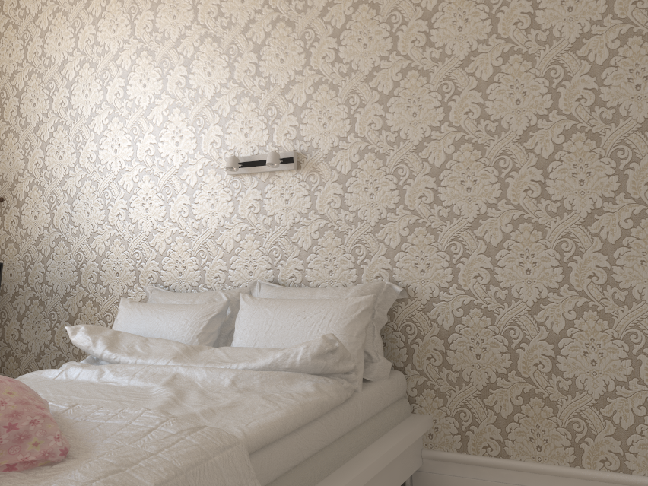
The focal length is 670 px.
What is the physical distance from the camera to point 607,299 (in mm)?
2166

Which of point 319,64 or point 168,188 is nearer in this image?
point 319,64

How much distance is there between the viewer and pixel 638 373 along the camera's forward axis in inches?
84.0

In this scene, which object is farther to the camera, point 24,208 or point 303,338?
point 24,208

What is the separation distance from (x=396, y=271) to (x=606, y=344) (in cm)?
74

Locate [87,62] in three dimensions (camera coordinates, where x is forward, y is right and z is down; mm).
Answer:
(3202, -1156, -878)

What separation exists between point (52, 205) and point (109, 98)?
63 cm

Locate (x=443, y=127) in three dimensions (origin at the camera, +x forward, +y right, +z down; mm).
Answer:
(2390, 428, -415)

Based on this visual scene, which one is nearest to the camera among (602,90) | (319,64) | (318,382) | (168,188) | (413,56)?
(318,382)

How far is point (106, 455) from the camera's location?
135 cm

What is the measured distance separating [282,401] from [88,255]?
5.71 feet

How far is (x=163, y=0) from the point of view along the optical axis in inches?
117

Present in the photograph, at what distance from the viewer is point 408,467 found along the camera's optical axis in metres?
2.33

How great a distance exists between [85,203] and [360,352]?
170 centimetres

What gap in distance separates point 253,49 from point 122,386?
144 centimetres

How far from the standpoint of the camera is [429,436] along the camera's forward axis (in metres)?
2.46

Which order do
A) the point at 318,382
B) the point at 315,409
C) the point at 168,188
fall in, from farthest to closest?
1. the point at 168,188
2. the point at 318,382
3. the point at 315,409

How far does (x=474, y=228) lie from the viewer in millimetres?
2352

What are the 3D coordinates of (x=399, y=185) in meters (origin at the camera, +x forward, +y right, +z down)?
(2.48, 0.28, -0.21)

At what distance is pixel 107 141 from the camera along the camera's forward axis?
3.15 meters

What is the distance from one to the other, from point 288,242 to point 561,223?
1.05 metres

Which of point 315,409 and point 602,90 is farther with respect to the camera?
point 602,90

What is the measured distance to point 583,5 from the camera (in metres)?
2.15
